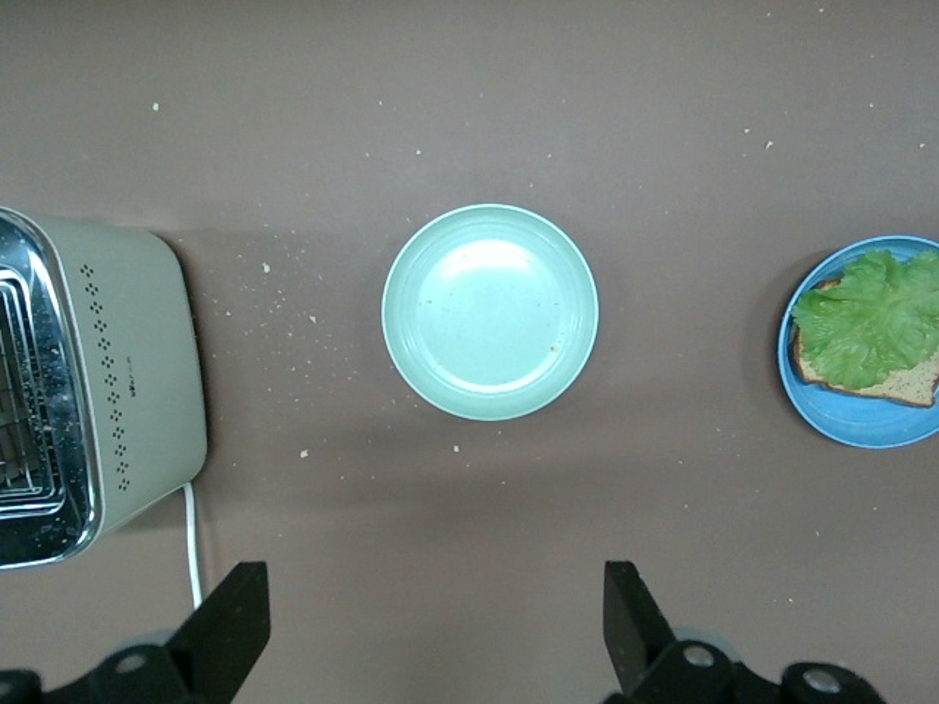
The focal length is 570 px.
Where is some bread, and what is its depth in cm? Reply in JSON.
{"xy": [911, 387], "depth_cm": 52.1}
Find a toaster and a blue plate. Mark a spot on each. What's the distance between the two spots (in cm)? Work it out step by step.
Toaster: pixel (103, 409), depth ≈ 39.3 cm
Blue plate: pixel (490, 311), depth ≈ 53.3 cm
Gap across the image ≈ 28.5 cm
Depth gap = 53.3 - 39.3 = 14.0 cm
Total distance = √(gap across the image² + depth gap²) = √(28.5² + 14.0²) = 31.8 cm
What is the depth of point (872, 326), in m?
0.501
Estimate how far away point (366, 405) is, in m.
0.552
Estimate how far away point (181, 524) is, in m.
0.569
